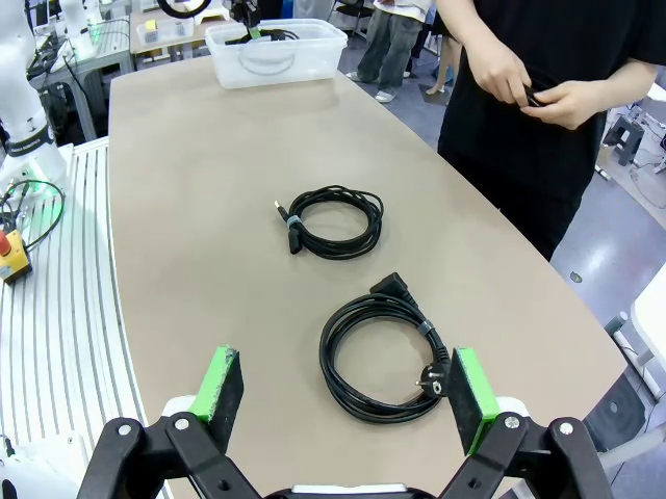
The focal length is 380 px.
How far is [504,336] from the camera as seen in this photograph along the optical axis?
1.458 feet

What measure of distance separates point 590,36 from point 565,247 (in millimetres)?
1726

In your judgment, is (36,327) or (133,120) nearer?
(36,327)

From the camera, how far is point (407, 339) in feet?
1.417

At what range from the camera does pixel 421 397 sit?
0.371 m

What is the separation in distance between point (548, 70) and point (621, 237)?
2.164 metres

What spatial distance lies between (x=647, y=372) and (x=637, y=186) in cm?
200.6

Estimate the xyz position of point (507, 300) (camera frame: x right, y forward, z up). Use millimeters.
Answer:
(238, 482, -58)

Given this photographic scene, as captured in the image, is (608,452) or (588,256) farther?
(588,256)

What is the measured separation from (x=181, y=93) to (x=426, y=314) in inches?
29.49

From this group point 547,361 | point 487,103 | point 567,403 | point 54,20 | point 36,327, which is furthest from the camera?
point 54,20

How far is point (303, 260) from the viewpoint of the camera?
1.626ft

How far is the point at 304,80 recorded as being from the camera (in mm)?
864

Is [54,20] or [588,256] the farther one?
[54,20]

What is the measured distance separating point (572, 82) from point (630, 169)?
328.6cm

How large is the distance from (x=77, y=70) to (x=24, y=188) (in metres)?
1.128

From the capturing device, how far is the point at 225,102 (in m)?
0.768

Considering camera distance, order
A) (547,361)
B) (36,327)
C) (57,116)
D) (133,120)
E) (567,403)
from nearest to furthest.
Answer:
(567,403), (547,361), (36,327), (133,120), (57,116)

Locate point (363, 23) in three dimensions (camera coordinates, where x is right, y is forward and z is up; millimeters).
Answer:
(318, 3607, 2617)

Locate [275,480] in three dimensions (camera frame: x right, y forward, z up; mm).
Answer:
(-57, 313, -211)

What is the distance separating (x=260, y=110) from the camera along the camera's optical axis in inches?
29.57

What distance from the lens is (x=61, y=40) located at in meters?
1.606

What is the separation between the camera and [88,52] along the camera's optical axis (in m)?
1.369
